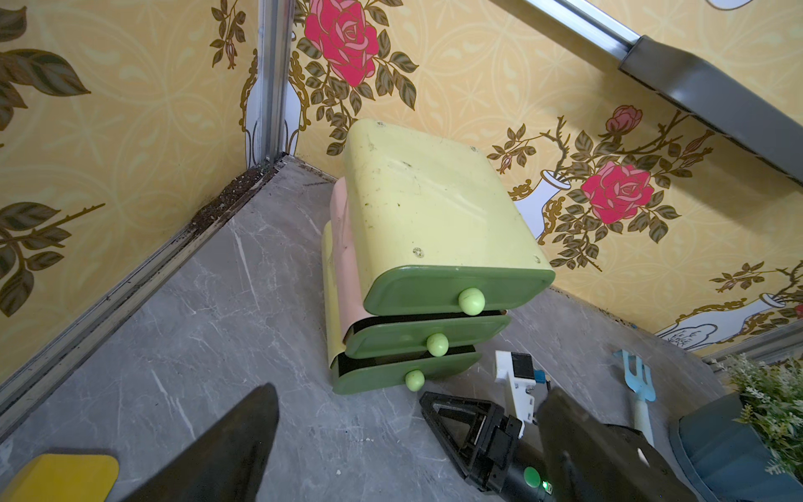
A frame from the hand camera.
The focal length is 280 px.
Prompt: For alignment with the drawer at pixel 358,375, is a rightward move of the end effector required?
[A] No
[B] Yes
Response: [A] No

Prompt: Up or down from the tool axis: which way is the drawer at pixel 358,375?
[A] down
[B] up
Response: [A] down

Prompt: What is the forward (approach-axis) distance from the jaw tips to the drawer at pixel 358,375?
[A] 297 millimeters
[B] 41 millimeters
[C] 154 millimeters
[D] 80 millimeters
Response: [C] 154 millimeters

